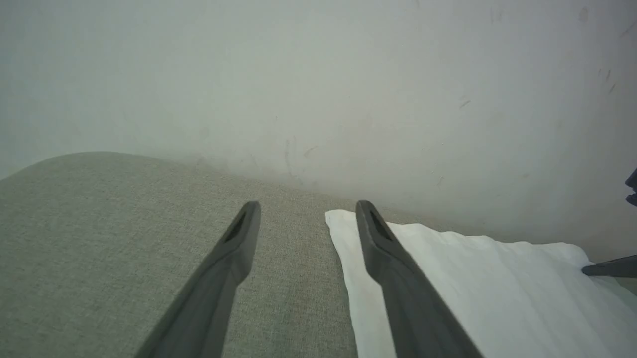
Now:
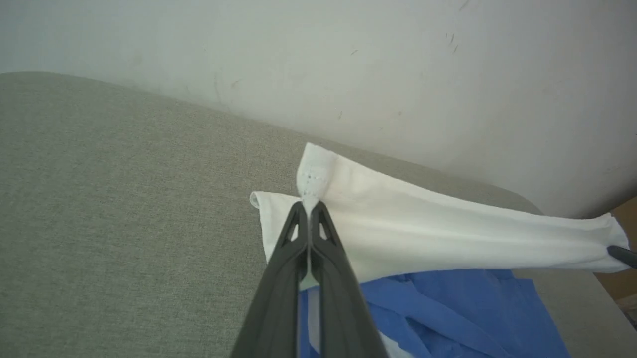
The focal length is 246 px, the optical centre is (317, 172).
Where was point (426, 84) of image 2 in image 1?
[567, 136]
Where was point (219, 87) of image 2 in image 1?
[289, 157]
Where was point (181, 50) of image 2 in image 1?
[250, 120]
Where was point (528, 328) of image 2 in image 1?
out of view
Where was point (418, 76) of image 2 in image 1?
[556, 126]
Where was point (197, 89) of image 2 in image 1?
[265, 161]
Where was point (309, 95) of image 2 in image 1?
[399, 160]
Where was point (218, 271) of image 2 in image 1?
out of view
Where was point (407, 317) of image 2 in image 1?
out of view
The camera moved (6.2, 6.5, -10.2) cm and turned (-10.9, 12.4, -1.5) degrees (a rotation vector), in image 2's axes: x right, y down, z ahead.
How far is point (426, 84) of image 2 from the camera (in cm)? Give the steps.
Match in image 1: (567, 136)
Lens distortion: too large to triangulate
Depth ≈ 49.5 cm
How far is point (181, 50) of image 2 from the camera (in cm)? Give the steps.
Match in image 1: (250, 120)
Lens distortion: small
Without the rotation = (250, 120) rotated by (10.9, -12.4, 1.5) degrees = (184, 58)
Parallax in y = 58 − 50 = 8 px, too small to triangulate
Depth ≈ 43.3 cm
